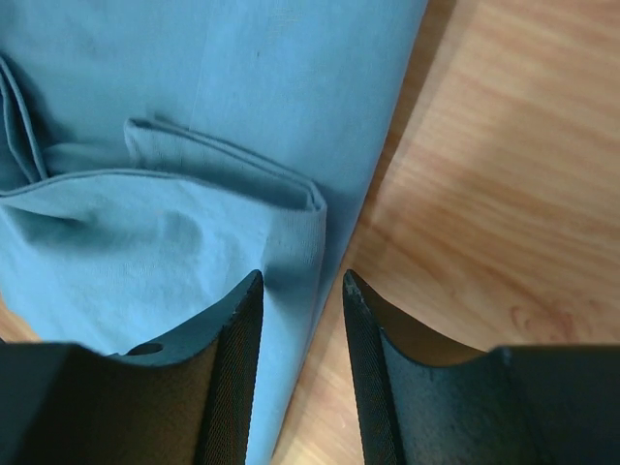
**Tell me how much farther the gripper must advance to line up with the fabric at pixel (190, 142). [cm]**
Roughly 4.6 cm ahead of the tips.

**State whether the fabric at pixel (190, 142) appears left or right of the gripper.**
Pretty sure it's left.

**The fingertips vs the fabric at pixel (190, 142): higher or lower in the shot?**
The fingertips are lower in the shot.

